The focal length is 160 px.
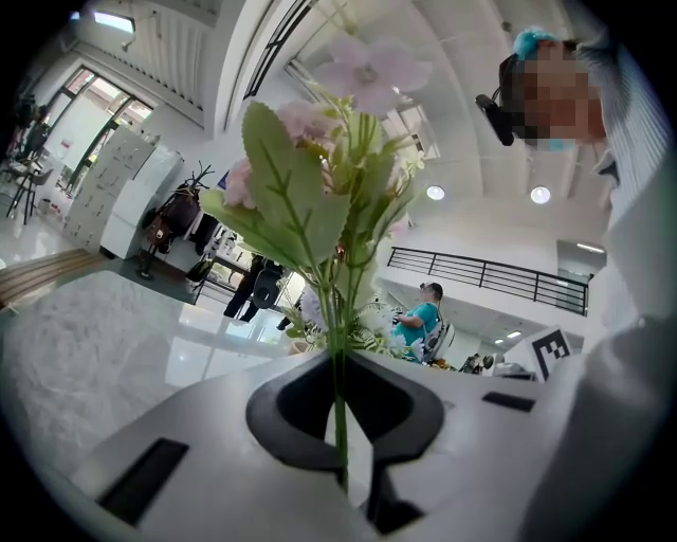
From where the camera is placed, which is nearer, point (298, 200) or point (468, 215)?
point (298, 200)

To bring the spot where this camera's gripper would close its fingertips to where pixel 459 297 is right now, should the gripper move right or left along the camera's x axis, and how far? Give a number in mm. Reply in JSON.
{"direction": "right", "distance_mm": 3498}

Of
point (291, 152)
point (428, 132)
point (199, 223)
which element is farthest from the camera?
point (428, 132)

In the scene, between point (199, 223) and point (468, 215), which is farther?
point (468, 215)

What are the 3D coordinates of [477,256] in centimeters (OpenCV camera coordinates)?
(426.4, -44.3, 399.5)

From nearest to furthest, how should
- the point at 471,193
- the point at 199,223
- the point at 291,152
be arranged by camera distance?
the point at 291,152
the point at 199,223
the point at 471,193

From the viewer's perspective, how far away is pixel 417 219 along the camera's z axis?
5.865m

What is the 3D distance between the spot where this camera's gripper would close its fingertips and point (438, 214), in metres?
6.832

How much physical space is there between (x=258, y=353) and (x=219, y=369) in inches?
7.24

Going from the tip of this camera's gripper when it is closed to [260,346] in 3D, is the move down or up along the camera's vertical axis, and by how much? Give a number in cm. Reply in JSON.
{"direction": "down", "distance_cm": 22.8}

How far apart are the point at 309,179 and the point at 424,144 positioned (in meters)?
4.585

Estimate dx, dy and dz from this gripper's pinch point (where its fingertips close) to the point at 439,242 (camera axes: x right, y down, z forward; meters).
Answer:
(3.485, -1.032, 4.857)

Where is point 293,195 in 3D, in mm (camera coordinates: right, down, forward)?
(-29, -49, 95)

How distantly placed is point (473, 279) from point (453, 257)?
966 millimetres

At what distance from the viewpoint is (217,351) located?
0.358 metres

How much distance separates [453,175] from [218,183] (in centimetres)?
661.4

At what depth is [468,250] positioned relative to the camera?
424.4 cm

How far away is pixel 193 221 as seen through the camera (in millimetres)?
1833

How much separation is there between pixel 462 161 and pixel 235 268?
6639mm

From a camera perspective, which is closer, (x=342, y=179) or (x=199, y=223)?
(x=342, y=179)

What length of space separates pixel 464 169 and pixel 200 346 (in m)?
6.707

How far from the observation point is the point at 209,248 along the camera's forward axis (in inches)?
87.69

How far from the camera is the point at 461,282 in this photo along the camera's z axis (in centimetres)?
407.1

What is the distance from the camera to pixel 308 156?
0.090 m

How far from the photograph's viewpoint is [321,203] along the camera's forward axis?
3.79 inches

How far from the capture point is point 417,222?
5.831m

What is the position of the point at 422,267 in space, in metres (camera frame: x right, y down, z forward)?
(2.847, -0.130, 5.061)
